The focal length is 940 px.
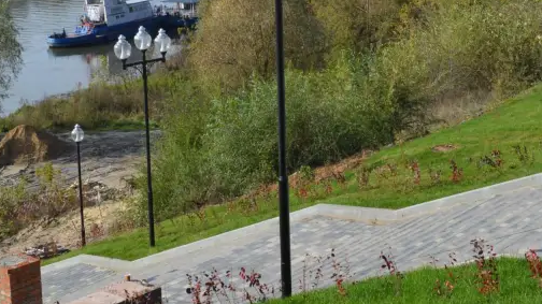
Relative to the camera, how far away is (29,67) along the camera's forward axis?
48.9 metres

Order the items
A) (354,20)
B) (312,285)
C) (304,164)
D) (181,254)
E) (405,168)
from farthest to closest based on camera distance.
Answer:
(354,20)
(304,164)
(405,168)
(181,254)
(312,285)

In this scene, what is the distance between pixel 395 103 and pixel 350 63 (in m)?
1.65

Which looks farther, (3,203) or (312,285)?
(3,203)

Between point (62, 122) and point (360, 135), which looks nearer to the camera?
point (360, 135)

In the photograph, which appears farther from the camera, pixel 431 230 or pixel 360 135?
pixel 360 135

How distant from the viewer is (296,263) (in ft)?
34.1

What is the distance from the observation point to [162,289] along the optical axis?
1050 centimetres

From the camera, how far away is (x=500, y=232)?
9625 mm

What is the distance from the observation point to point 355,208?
12476 mm

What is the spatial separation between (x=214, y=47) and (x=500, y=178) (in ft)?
70.6

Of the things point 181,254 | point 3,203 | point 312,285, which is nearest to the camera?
point 312,285

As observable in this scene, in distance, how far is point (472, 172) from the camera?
13334mm

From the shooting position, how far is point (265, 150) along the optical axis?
62.5 ft

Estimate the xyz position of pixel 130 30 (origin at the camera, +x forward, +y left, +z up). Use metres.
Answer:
(54.60, 8.13, 7.08)

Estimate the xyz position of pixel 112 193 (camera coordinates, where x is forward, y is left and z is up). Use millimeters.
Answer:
(26283, 4345, -1127)

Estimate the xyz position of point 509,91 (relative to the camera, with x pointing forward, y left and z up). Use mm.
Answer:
(23626, -6102, 1534)

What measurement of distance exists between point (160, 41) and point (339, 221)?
20.7 ft

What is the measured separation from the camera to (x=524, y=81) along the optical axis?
2413cm

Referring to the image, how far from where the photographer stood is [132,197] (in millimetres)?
22803

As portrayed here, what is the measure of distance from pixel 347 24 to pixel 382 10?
153 centimetres

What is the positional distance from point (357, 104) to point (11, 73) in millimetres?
27937

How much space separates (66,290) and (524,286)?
694 cm
